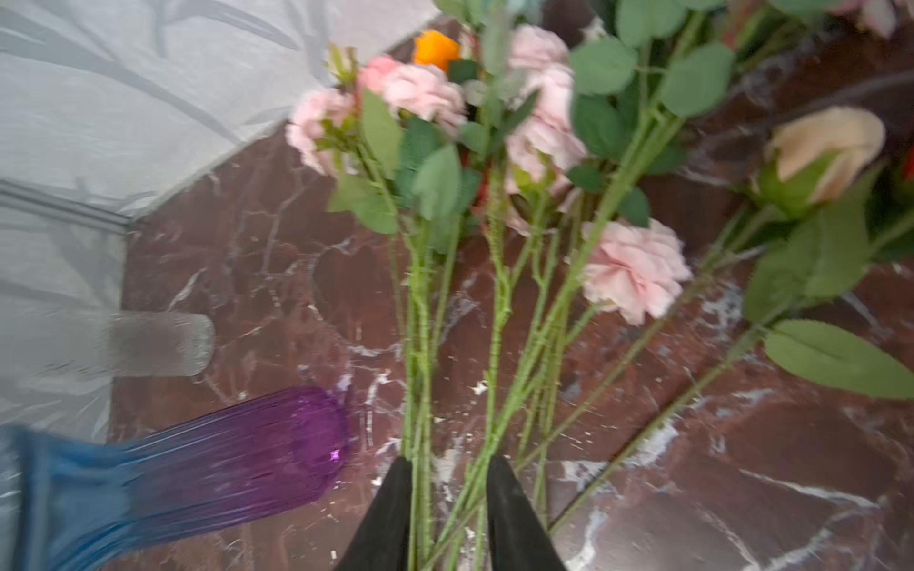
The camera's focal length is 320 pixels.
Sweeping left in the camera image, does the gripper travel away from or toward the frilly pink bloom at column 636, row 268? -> Away from.
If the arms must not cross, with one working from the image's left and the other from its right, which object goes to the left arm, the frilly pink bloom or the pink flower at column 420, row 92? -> The pink flower.
